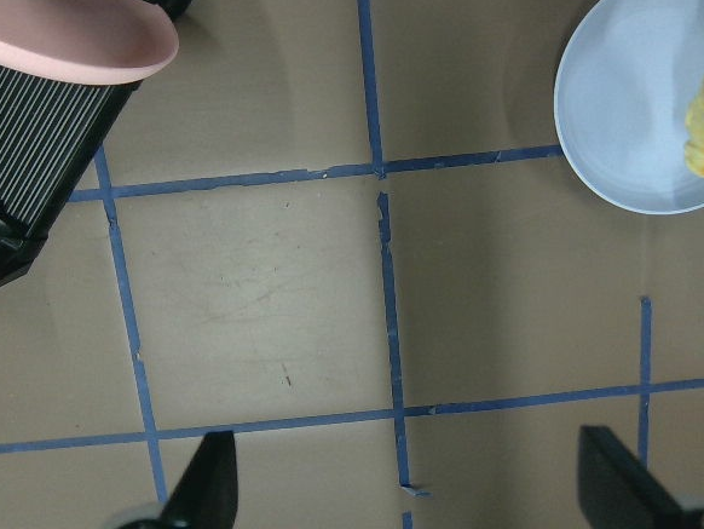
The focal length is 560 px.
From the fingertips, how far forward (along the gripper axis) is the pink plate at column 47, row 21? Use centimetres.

approx. 21.2 cm

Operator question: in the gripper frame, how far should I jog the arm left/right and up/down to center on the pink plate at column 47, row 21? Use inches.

8.3 in to the left; 6.8 in up

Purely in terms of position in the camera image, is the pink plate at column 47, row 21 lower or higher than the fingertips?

higher

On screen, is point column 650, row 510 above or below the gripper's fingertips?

below

